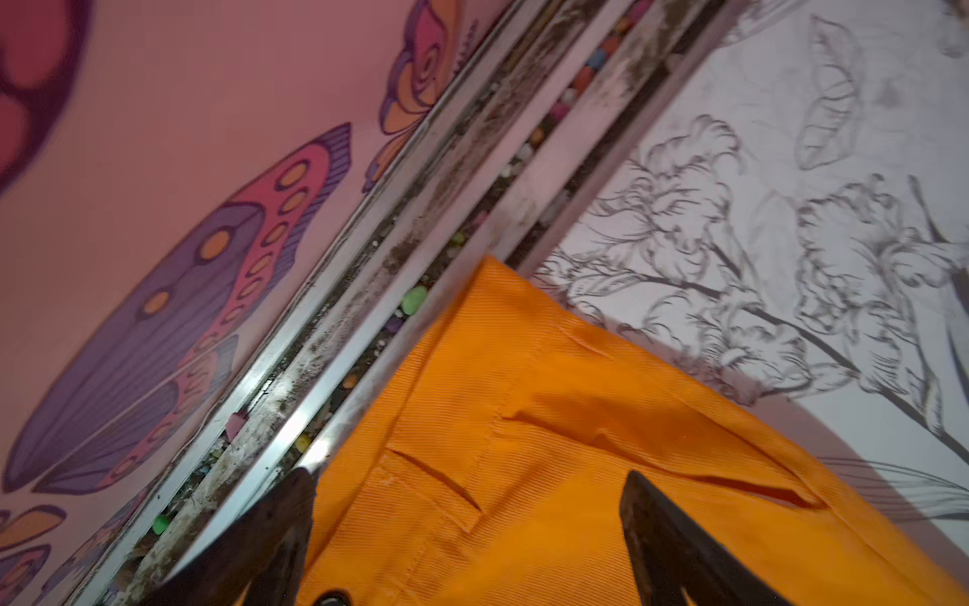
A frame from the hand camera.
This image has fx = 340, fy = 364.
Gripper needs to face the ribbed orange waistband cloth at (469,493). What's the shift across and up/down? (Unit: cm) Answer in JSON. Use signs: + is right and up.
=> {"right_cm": 0.0, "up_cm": -7.0}
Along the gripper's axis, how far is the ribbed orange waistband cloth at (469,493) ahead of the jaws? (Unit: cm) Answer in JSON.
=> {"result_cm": 4.7}
